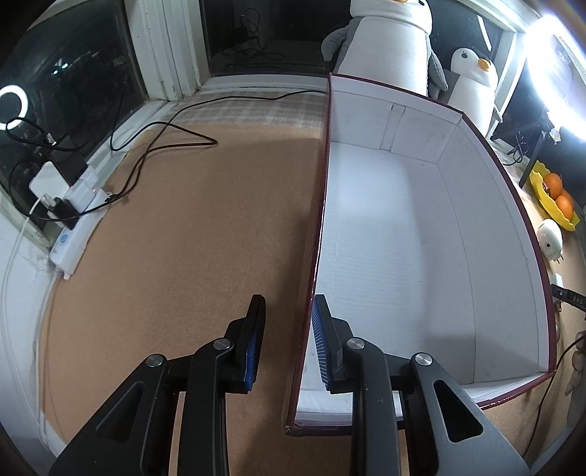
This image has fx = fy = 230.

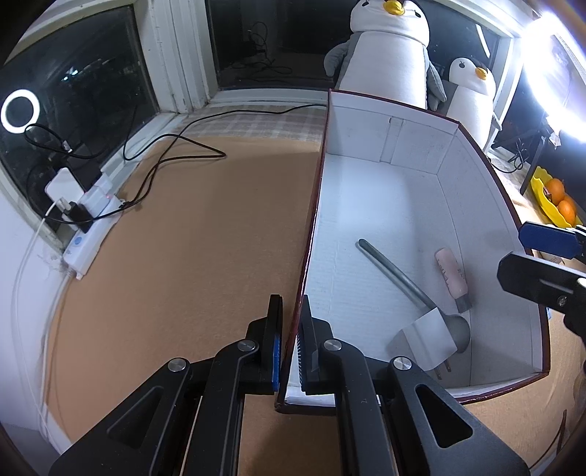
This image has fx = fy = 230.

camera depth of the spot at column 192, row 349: 0.171 metres
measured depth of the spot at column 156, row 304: 0.194 metres
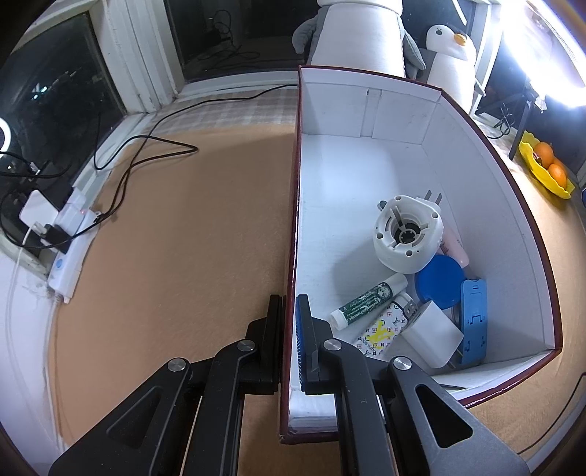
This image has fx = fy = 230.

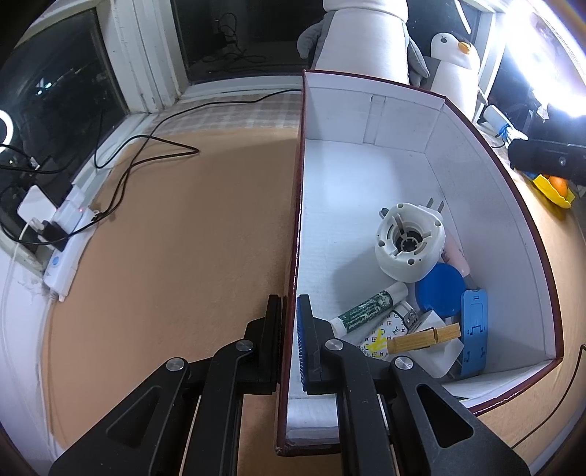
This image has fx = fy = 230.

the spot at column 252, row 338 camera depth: 0.085 metres
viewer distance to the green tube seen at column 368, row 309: 0.157 metres
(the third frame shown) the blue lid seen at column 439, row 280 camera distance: 0.161 metres
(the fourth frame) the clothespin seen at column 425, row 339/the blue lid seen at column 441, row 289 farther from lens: the blue lid
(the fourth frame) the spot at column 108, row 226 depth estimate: 0.225 metres
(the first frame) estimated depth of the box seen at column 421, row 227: 0.220 metres
